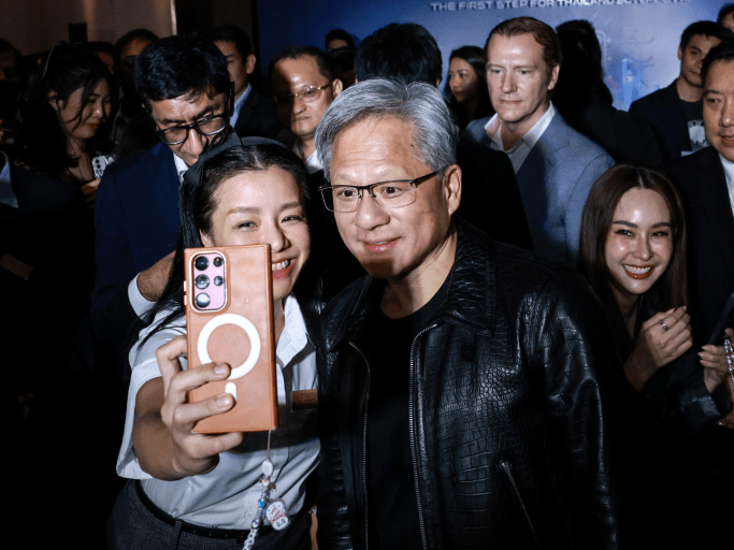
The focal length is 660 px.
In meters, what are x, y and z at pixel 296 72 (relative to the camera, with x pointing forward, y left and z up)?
(3.34, 0.36, 1.03)

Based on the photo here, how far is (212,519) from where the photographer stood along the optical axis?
1551 millimetres

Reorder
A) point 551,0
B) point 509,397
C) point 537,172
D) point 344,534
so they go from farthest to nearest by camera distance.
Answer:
point 551,0
point 537,172
point 344,534
point 509,397

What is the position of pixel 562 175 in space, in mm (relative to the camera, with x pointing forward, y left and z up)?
(2922, -862, 439)

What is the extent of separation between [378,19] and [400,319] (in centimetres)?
504

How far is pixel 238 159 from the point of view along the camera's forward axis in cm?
167

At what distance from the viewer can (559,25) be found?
17.8 ft

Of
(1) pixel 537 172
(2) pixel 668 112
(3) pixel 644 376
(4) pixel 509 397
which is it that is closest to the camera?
(4) pixel 509 397

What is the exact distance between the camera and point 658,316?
244cm

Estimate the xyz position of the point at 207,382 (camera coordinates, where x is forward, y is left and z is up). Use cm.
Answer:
(113, 28, -19)

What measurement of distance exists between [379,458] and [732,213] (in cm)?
195

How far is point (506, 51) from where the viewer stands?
308 cm

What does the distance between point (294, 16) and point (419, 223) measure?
5.06 meters

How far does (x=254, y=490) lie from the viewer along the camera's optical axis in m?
1.57

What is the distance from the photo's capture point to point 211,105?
2434 millimetres

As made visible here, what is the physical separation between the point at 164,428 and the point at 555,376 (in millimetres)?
783

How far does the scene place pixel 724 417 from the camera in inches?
89.2

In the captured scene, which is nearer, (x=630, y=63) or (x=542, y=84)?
(x=542, y=84)

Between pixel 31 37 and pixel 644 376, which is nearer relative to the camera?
pixel 644 376

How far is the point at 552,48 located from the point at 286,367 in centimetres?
222

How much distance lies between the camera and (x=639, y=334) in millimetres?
2443

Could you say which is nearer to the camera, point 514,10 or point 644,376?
point 644,376

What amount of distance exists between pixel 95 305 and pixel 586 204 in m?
1.94
